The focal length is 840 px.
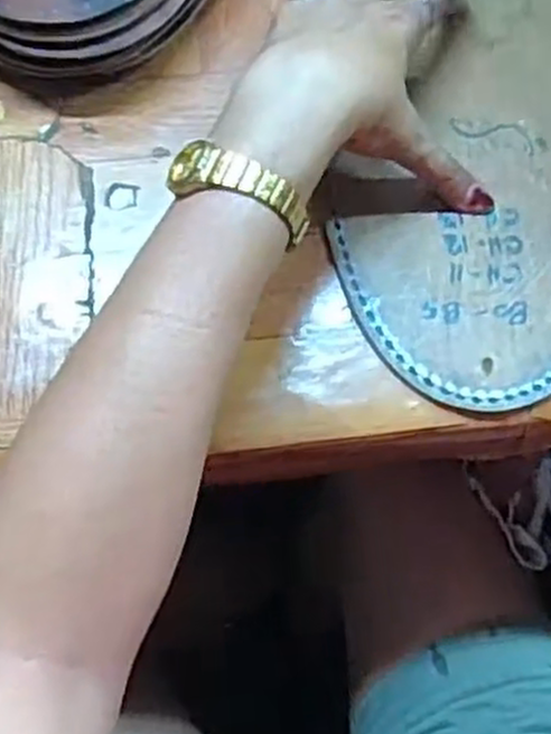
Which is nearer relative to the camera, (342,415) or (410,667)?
(342,415)

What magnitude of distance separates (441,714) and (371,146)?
13.40 inches

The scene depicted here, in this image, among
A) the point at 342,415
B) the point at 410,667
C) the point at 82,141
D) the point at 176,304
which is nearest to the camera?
the point at 176,304

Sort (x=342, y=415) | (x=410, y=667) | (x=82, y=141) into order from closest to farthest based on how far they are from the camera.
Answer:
1. (x=342, y=415)
2. (x=82, y=141)
3. (x=410, y=667)

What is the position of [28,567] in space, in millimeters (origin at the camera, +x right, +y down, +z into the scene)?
(-78, 63, 282)

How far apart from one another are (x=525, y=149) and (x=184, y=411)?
0.231 metres

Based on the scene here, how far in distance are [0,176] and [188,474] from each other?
19.5 cm

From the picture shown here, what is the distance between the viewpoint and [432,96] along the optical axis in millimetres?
424

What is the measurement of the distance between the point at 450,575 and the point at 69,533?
347mm

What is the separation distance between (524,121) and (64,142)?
236mm

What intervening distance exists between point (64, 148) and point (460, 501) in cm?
34.2

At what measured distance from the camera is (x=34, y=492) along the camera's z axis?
29.1 cm

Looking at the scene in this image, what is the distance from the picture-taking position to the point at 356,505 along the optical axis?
604 millimetres

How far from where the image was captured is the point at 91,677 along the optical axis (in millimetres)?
298

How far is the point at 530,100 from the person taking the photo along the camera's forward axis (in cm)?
42.3

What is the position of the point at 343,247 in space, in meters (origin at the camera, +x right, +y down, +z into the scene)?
(0.033, -0.057, 0.400)

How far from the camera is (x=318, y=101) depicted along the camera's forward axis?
31.2 centimetres

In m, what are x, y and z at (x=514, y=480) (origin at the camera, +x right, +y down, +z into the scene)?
(0.158, 0.074, 0.564)

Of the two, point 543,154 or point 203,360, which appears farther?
point 543,154

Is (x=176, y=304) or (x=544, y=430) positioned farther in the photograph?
(x=544, y=430)

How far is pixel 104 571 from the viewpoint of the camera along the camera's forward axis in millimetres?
296

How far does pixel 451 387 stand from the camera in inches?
14.96

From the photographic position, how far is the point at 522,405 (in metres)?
0.379
